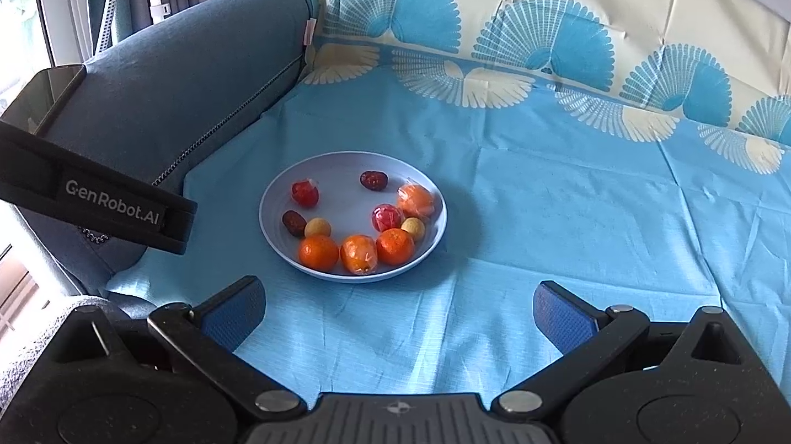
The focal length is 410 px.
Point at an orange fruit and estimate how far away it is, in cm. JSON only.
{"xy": [396, 244], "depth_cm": 39.1}
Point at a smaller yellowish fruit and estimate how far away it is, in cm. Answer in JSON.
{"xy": [319, 227], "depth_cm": 40.5}
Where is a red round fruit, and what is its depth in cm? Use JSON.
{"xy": [386, 217], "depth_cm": 42.1}
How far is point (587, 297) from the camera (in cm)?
37.6
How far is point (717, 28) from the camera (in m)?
0.589
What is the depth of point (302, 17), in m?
0.719
